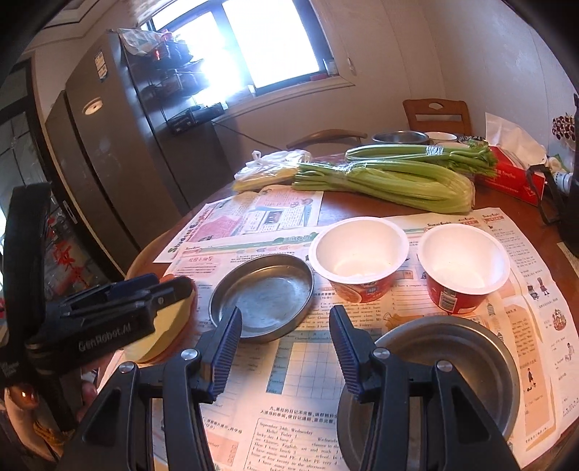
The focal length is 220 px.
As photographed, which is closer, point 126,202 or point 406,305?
point 406,305

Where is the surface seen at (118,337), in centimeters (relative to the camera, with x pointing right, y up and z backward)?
(-9.0, -4.4, -8.7)

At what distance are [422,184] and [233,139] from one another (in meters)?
1.307

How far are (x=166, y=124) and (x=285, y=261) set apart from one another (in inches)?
38.71

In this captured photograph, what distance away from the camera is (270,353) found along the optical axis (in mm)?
215

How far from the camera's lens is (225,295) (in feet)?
0.978

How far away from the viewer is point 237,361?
0.715ft

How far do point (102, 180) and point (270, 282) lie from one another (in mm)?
1188

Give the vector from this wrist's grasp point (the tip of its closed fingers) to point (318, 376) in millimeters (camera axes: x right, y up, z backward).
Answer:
(27, -76, -51)

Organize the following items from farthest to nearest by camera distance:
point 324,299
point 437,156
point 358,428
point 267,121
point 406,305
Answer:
point 267,121 > point 437,156 > point 324,299 > point 406,305 > point 358,428

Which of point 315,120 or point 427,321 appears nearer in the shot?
point 427,321

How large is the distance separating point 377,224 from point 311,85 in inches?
48.51

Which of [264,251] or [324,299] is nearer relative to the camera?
[324,299]

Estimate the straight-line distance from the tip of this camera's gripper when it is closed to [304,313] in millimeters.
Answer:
109

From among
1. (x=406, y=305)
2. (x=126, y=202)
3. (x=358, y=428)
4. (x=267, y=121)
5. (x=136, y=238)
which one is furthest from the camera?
(x=267, y=121)

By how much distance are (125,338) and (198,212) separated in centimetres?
58.5

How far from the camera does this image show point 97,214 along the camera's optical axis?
100.5cm

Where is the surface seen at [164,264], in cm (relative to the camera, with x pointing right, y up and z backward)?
(-27.1, -2.4, -44.0)

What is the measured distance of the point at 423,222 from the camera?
300mm

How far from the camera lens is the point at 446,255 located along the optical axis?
214mm

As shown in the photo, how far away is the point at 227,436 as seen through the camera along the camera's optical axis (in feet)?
0.489

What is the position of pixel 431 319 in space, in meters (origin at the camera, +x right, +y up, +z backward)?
(0.116, -0.053, -0.146)

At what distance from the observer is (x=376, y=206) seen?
37.1 centimetres

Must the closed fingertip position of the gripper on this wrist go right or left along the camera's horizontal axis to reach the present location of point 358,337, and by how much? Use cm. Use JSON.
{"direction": "right", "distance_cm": 2.9}

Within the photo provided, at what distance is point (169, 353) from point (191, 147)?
1.093 metres

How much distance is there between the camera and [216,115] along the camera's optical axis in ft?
3.329

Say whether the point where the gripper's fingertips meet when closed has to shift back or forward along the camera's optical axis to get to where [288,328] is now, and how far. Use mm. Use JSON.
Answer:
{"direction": "forward", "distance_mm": 94}
